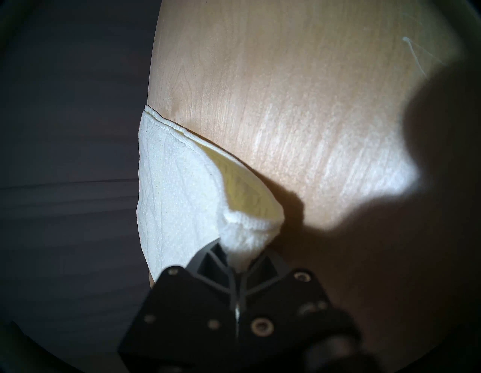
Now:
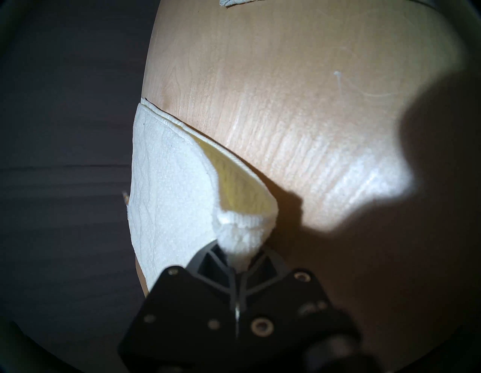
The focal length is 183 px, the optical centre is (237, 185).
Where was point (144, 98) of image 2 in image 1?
[147, 106]
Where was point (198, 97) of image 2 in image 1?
[214, 91]
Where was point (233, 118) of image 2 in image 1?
[264, 107]
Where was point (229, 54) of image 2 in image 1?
[251, 35]
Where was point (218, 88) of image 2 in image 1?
[240, 75]
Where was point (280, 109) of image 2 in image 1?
[335, 85]
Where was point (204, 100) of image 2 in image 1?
[222, 93]
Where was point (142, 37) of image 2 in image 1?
[144, 49]
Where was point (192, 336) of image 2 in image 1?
on the gripper
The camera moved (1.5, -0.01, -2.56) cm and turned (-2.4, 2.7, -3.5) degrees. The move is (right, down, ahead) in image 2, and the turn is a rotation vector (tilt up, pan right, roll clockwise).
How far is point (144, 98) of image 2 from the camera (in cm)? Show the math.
In image 1: (147, 106)
Lens distortion: too large to triangulate
Depth by eye ≈ 29.6 cm
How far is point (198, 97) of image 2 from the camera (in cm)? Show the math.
In image 1: (214, 91)
Lens distortion: small
Without the rotation = (214, 91) rotated by (2.4, -2.7, 3.5) degrees = (211, 79)
Parallax in y = 79 - 97 = -18 px
Pixels from centre = 79 - 185 = -106 px
Depth = (focal length · move down - pixels from centre · move ahead) / parallax = (183 · (-0.01) - (-106) · (-2.56)) / (-18) = (-1.83 - 271.36) / (-18) = -273.19 / (-18) = 15.2 cm
